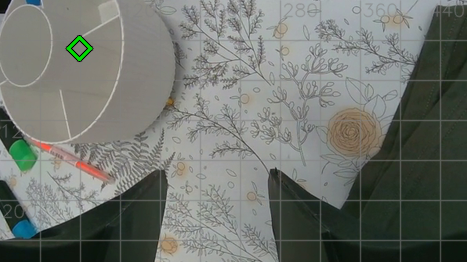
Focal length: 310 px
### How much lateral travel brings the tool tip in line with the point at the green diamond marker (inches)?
left: 4.2 inches

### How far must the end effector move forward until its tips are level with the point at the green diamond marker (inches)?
4.8 inches

